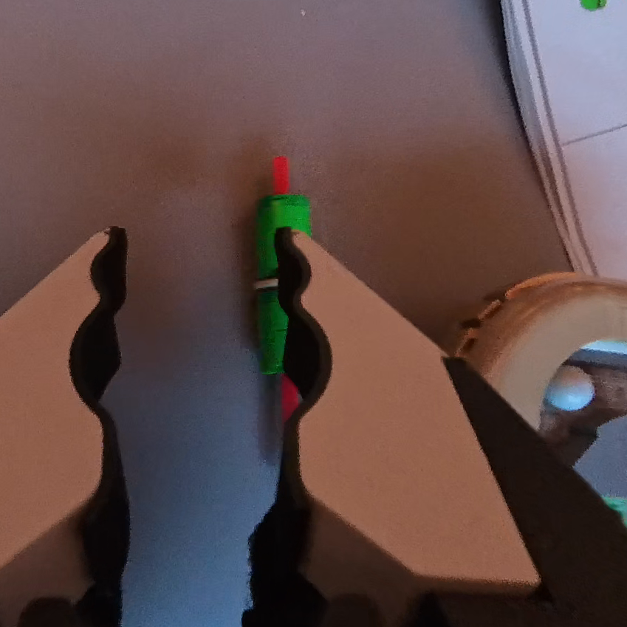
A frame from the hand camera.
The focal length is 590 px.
Please tell me whether pixel 316,107 or pixel 24,554 is farther from the camera.

pixel 316,107

I want to know how far pixel 97,557 is from the camera. Round it. Spell it out.

seven centimetres

Could you estimate how far pixel 561,312 is from the camera? Round it. Spell it out.

fifteen centimetres

